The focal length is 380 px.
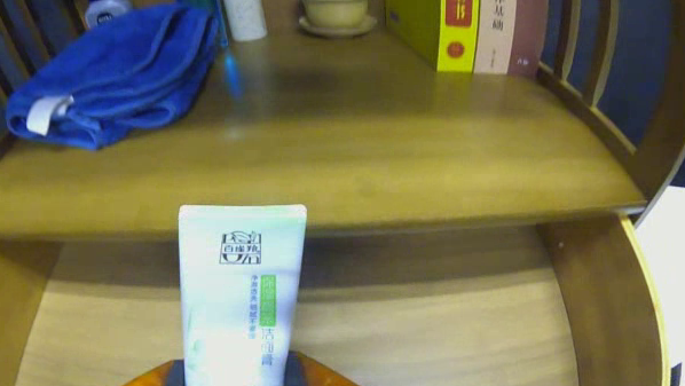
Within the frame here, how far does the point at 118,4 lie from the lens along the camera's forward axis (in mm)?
403

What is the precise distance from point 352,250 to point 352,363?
0.447ft

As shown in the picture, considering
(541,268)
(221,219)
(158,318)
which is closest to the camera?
(221,219)

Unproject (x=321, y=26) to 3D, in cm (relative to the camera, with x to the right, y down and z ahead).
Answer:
(-1.4, -26.1, 47.1)

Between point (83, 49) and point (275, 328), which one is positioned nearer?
point (275, 328)

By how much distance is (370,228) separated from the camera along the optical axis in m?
0.24

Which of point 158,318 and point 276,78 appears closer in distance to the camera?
point 158,318

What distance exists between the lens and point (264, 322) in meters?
0.12

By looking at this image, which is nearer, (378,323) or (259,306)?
(259,306)

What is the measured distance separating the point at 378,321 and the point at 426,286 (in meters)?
0.07

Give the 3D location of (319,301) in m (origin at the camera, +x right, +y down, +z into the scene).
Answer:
(-0.019, 0.118, 0.343)

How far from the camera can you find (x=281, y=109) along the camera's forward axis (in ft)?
1.11

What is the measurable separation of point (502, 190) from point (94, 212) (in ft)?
1.00

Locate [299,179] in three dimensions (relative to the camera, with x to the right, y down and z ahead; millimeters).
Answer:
(-30, -11, 266)

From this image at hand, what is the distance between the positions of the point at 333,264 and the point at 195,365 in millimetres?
268

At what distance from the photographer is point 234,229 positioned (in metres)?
0.12

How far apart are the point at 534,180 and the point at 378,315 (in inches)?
7.68

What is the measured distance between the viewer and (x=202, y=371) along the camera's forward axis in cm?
11.0

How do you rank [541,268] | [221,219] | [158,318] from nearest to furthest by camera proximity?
[221,219]
[158,318]
[541,268]

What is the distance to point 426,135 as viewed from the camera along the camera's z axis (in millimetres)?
312

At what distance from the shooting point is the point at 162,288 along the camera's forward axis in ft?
1.09

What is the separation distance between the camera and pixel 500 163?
0.29 meters

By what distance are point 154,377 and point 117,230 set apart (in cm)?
14.9
